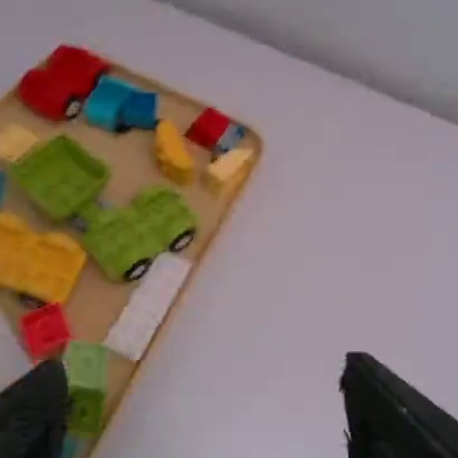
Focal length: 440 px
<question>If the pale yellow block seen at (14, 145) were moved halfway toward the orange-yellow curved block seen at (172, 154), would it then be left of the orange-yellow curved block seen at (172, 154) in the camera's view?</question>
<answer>yes</answer>
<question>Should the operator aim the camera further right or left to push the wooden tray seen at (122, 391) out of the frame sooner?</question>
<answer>right</answer>
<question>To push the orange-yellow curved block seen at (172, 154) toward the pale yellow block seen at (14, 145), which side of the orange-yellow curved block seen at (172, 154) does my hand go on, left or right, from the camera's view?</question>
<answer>right</answer>
